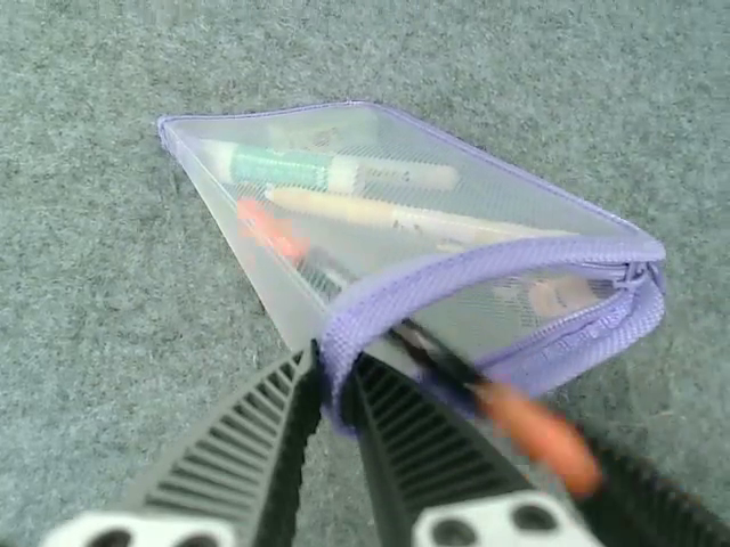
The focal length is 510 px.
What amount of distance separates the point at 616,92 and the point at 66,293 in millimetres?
363

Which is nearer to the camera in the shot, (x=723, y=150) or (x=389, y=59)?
(x=389, y=59)

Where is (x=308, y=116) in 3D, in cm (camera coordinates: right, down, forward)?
(-2.9, -8.3, 27.2)

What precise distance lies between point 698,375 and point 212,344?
12.04 inches

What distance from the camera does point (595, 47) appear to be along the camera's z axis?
0.357 metres

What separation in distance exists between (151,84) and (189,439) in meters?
0.251

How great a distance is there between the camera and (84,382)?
0.257 metres

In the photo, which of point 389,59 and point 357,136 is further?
point 389,59

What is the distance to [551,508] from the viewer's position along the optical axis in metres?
0.071

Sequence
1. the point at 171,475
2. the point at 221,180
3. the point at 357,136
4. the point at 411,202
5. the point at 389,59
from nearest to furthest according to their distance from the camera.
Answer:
the point at 171,475 < the point at 411,202 < the point at 221,180 < the point at 357,136 < the point at 389,59

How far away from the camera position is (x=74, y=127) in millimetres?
274

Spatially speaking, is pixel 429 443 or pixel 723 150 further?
pixel 723 150

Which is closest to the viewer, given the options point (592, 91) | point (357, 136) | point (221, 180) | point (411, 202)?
point (411, 202)

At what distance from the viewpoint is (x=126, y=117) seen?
0.920 feet

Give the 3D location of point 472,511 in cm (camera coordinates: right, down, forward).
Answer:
(1.5, 3.3, 7.2)

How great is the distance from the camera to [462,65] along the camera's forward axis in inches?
13.06

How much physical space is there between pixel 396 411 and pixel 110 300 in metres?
0.213

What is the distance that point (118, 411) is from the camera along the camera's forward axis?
25.8 cm

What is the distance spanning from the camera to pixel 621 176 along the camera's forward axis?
0.346 m

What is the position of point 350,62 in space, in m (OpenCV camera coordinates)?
(-0.008, -0.129, 0.315)

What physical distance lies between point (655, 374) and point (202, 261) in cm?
28.6

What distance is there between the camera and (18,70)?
272 mm

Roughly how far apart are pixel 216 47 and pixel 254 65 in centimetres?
2.4
